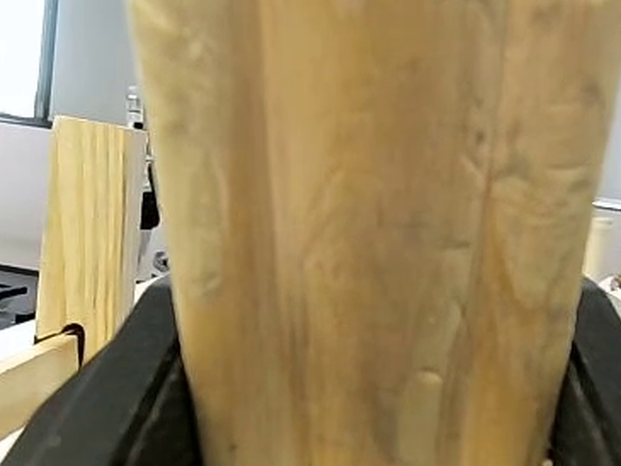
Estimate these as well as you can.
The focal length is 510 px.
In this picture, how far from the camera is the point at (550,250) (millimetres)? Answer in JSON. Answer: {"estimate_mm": 52}
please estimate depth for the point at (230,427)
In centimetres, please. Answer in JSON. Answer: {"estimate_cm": 6.6}
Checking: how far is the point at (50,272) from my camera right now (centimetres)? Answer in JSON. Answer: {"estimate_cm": 20.0}
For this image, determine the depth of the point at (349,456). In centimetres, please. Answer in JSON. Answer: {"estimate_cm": 6.4}
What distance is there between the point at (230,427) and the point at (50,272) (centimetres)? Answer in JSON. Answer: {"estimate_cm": 15.7}
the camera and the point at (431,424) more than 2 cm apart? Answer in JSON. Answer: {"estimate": true}
